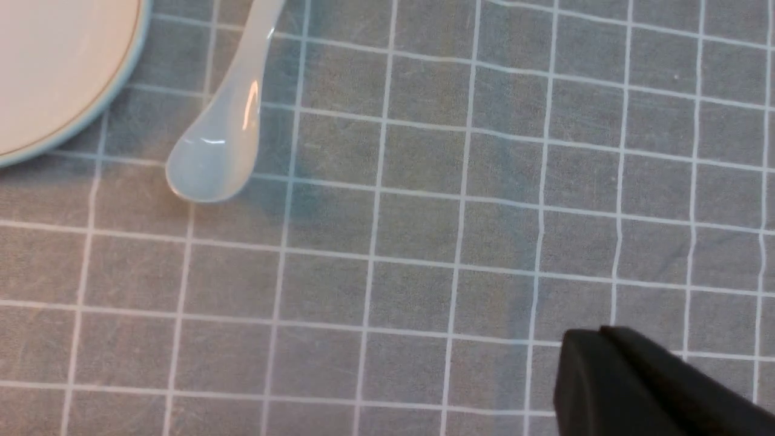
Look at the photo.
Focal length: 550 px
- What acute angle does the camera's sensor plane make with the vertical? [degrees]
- ~81 deg
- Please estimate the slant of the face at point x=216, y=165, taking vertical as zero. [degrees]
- ~74 deg
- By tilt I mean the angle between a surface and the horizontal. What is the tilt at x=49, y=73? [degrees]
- ~8 deg
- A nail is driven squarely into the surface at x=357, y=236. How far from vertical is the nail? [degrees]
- ~0 deg
